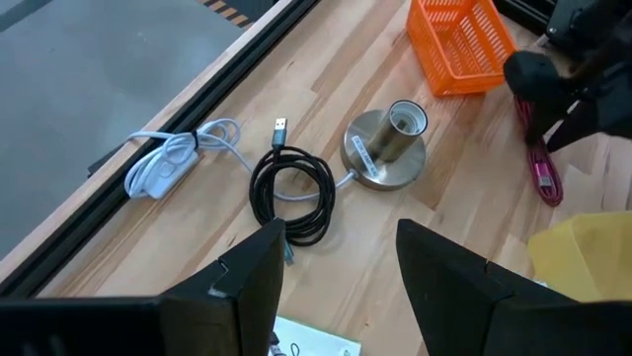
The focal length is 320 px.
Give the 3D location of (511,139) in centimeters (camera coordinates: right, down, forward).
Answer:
(26.0, -5.5, 42.8)

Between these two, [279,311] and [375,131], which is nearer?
[279,311]

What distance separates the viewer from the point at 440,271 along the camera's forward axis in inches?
2.96

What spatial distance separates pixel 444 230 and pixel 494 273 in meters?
0.316

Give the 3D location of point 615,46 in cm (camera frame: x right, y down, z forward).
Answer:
(29.1, -13.1, 31.0)

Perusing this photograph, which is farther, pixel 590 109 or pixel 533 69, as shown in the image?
pixel 590 109

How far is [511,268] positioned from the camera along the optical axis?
1.181 feet

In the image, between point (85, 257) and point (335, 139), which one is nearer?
point (85, 257)

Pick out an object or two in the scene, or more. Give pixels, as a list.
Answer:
- coiled black cable (291, 191)

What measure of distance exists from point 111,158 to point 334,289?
0.859 ft

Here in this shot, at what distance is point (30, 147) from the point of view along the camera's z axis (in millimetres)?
1145

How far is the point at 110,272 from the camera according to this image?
11.43 inches

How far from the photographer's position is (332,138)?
38.0 cm

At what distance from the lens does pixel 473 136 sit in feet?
1.372

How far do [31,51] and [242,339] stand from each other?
1.759 m

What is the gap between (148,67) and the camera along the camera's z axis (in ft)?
4.396

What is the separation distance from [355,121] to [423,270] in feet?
1.003

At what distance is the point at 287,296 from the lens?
310 millimetres
